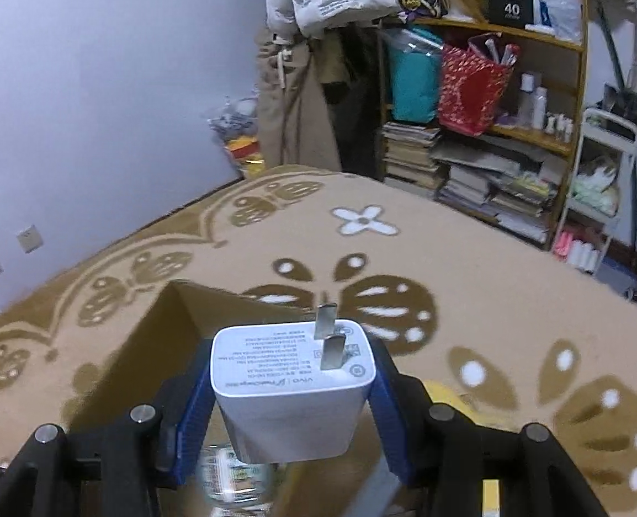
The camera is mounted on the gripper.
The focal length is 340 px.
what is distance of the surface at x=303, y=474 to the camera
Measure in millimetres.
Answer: 246
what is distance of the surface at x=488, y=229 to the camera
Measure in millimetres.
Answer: 489
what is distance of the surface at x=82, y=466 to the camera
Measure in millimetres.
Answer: 56
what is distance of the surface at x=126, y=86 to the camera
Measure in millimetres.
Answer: 962
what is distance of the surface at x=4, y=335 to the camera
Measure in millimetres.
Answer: 357
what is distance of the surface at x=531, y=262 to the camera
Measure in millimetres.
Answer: 422
